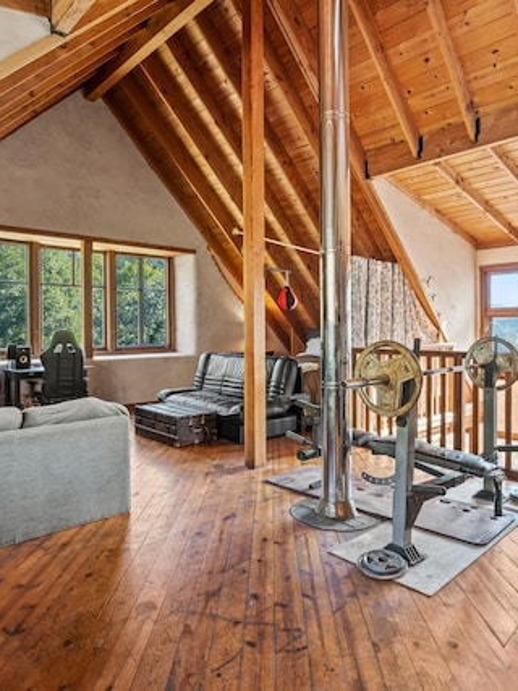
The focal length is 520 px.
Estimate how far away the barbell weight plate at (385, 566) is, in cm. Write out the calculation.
Edges: (356, 563), (408, 565)
True size ≈ 25.6 cm
Apparent size = √((408 − 356)² + (565 − 563)²) = 52 px
Depth = focal length × true size / apparent size = 520 × 25.6 / 52 = 256.0 cm
